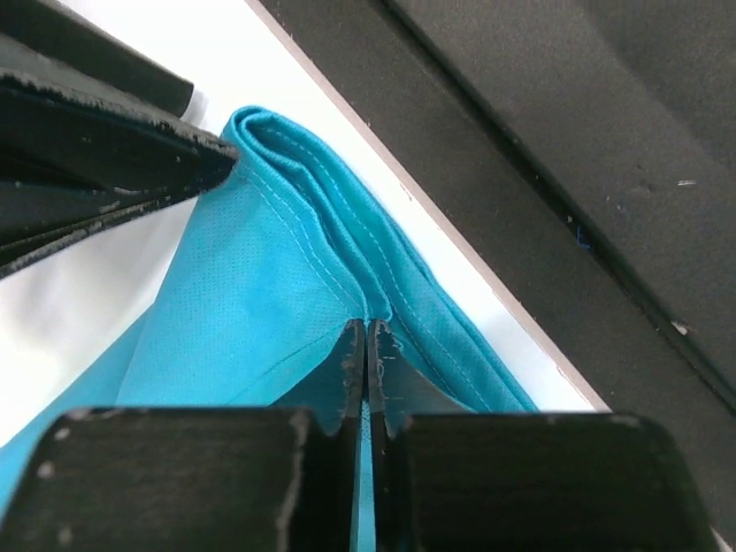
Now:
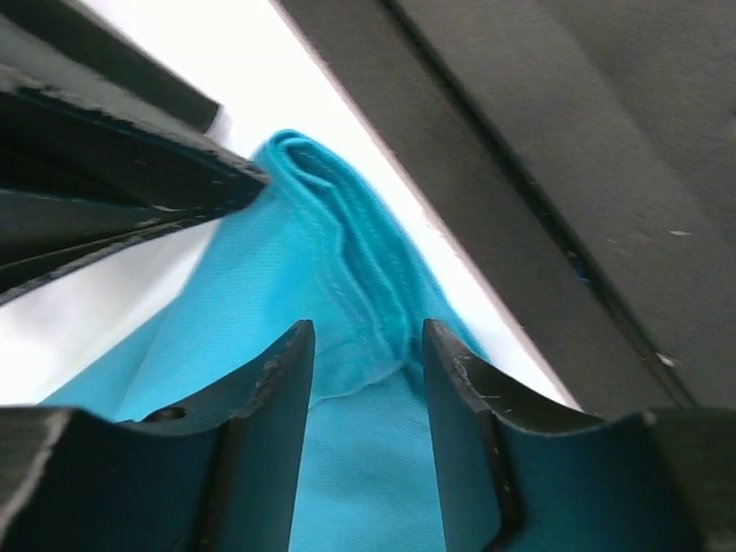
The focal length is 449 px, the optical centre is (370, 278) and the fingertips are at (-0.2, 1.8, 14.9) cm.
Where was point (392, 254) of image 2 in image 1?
[373, 235]
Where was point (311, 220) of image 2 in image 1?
[284, 204]
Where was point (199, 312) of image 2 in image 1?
[181, 308]
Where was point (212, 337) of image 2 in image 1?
[197, 333]
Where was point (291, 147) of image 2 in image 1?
[256, 124]
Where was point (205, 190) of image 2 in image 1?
[168, 168]
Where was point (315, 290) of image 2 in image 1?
[301, 279]
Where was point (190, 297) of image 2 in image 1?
[169, 292]
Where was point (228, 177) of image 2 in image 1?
[191, 153]
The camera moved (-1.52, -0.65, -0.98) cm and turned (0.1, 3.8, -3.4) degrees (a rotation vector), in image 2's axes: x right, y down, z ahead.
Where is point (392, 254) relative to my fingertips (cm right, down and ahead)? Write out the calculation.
In image 1: (373, 235)
Lens distortion: small
Without the rotation = (373, 235) rotated by (-0.1, -3.8, 3.4) degrees = (346, 235)
Disparity in x = 346 - 392 = -46 px
Pixels from centre = 346 - 370 = -24 px
Depth = (focal length · move right - pixels from centre · move ahead) / disparity = (449 · (-1.52) - (-24) · (-0.98)) / (-46) = (-682.48 - 23.52) / (-46) = -706 / (-46) = 15.3 cm
Right of the camera = (x - centre x) · depth / focal length = (392 - 370) · 15.3 / 449 = 0.7 cm
Down from the camera = (y - centre y) · depth / focal length = (254 - 278) · 15.3 / 449 = -0.8 cm
From the fingertips = (right, down, depth) - fingertips = (0.7, -0.8, 15.3) - (-0.2, 1.8, 14.9) = (0.9, -2.6, 0.4) cm
Would closing now pinch that exact spot? no
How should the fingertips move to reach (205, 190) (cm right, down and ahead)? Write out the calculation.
In image 1: (168, 168)
Lens distortion: small
Without the rotation = (168, 168) rotated by (-0.1, -3.8, 3.4) degrees = (138, 152)
Disparity in x = 138 - 205 = -67 px
Pixels from centre = 138 - 370 = -232 px
Depth = (focal length · move right - pixels from centre · move ahead) / disparity = (449 · (-1.52) - (-232) · (-0.98)) / (-67) = (-682.48 - 227.36) / (-67) = -909.84 / (-67) = 13.6 cm
Right of the camera = (x - centre x) · depth / focal length = (205 - 370) · 13.6 / 449 = -5.0 cm
Down from the camera = (y - centre y) · depth / focal length = (190 - 278) · 13.6 / 449 = -2.7 cm
From the fingertips = (right, down, depth) - fingertips = (-5.0, -2.7, 13.6) - (-0.2, 1.8, 14.9) = (-4.8, -4.5, -1.3) cm
Would closing now pinch that exact spot? no
